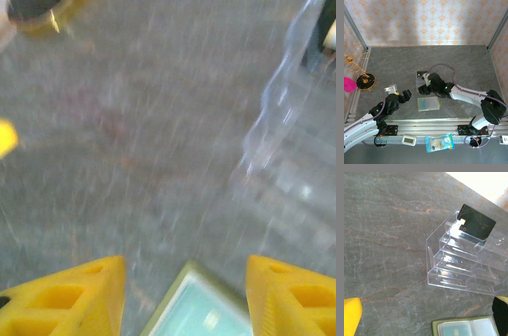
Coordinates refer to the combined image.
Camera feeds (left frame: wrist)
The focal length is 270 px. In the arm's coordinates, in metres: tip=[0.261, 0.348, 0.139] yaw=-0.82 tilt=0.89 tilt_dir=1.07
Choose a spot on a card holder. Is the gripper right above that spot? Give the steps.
Card holder: at (166, 314)
Spot straight below the gripper: (247, 270)
Error right in the picture ~ -0.061 m
Error up in the picture ~ -0.029 m
Picture right, in the arm's axes = (cos(yaw), sin(yaw)) = (cos(-0.82), sin(-0.82)) = (0.682, -0.731)
Picture up, in the arm's axes = (-sin(yaw), cos(yaw)) = (0.731, 0.682)
Move = error right * picture right + error up * picture up = -0.061 * (0.682, -0.731) + (-0.029) * (0.731, 0.682) = (-0.063, 0.025) m
Goal = tip + move = (0.261, 0.348) + (-0.063, 0.025) = (0.198, 0.373) m
Length of the move = sqrt((-0.063)**2 + 0.025**2) = 0.068 m
Lined up (within 0.02 m)? 0.068 >= 0.02, so no
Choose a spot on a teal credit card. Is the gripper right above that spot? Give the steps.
Teal credit card: at (207, 316)
Spot straight below the gripper: (247, 270)
Error right in the picture ~ -0.029 m
Error up in the picture ~ -0.030 m
Picture right, in the arm's axes = (cos(yaw), sin(yaw)) = (cos(-0.82), sin(-0.82)) = (0.682, -0.731)
Picture up, in the arm's axes = (-sin(yaw), cos(yaw)) = (0.731, 0.682)
Move = error right * picture right + error up * picture up = -0.029 * (0.682, -0.731) + (-0.030) * (0.731, 0.682) = (-0.042, 0.001) m
Goal = tip + move = (0.261, 0.348) + (-0.042, 0.001) = (0.219, 0.349) m
Length of the move = sqrt((-0.042)**2 + 0.001**2) = 0.042 m
Lined up (within 0.02 m)? 0.042 >= 0.02, so no
